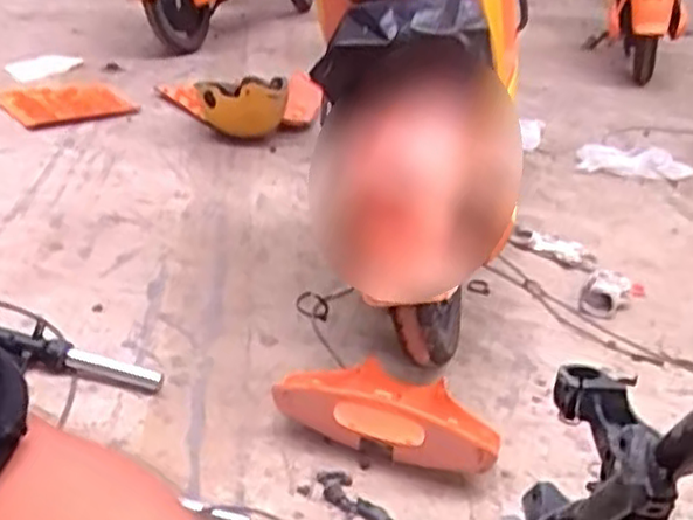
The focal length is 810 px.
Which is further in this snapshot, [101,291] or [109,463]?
[101,291]

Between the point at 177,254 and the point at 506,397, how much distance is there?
0.63 meters

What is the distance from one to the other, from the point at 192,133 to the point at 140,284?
2.567 feet

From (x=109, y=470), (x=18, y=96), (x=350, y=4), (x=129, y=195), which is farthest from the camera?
(x=18, y=96)

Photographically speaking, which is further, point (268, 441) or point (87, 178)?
point (87, 178)

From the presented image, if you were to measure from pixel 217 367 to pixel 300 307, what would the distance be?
0.715ft

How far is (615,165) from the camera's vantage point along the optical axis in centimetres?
240.8

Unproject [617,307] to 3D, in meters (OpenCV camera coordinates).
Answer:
(0.512, 0.091, 1.565)

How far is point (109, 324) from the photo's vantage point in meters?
1.25

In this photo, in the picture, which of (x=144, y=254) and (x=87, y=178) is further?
(x=87, y=178)

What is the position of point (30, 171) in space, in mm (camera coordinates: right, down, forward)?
(-701, -197, 1768)

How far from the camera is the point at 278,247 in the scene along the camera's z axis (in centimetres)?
153.4

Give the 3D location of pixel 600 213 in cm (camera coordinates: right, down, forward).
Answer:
(79.2, -14.6, 258.4)

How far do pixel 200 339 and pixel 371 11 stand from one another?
0.55m

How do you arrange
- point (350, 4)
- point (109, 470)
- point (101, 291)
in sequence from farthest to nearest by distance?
point (101, 291), point (350, 4), point (109, 470)

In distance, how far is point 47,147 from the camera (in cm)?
188.0

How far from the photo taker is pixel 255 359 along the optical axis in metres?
1.20

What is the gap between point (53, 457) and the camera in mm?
308

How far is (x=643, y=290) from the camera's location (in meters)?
1.71

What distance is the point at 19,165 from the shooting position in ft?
5.90

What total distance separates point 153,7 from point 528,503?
230.3 centimetres

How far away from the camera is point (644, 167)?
240.8cm
